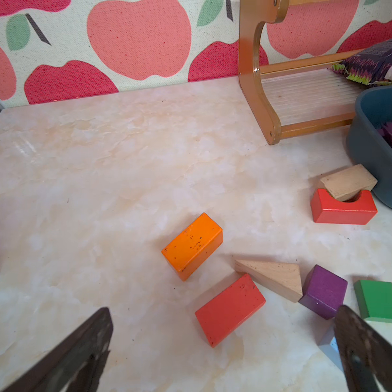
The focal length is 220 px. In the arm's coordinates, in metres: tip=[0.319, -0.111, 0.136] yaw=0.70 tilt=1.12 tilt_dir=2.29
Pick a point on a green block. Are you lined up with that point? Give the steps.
Green block: at (378, 300)
Spot straight below the gripper: (225, 344)
Error right in the image ~ 0.138 m
Error up in the image ~ 0.029 m
Image right, in the arm's axes = (cos(yaw), sin(yaw)) = (cos(0.70), sin(0.70)) = (0.765, 0.644)
Image up, in the arm's axes = (-sin(yaw), cos(yaw)) = (-0.644, 0.765)
Move = error right * image right + error up * image up = 0.138 * (0.765, 0.644) + 0.029 * (-0.644, 0.765) = (0.087, 0.111) m
Target = tip + move = (0.319, -0.111) + (0.087, 0.111) = (0.406, 0.000) m
Length of the move = sqrt(0.087**2 + 0.111**2) = 0.141 m
Lined up (within 0.02 m)? 0.141 >= 0.02, so no
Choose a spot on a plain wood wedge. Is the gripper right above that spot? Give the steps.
Plain wood wedge: at (273, 276)
Spot straight below the gripper: (225, 344)
Error right in the image ~ 0.045 m
Error up in the image ~ 0.046 m
Image right, in the arm's axes = (cos(yaw), sin(yaw)) = (cos(0.70), sin(0.70)) = (0.765, 0.644)
Image up, in the arm's axes = (-sin(yaw), cos(yaw)) = (-0.644, 0.765)
Move = error right * image right + error up * image up = 0.045 * (0.765, 0.644) + 0.046 * (-0.644, 0.765) = (0.005, 0.064) m
Target = tip + move = (0.319, -0.111) + (0.005, 0.064) = (0.324, -0.047) m
Length of the move = sqrt(0.005**2 + 0.064**2) = 0.064 m
Lined up (within 0.02 m)? 0.064 >= 0.02, so no
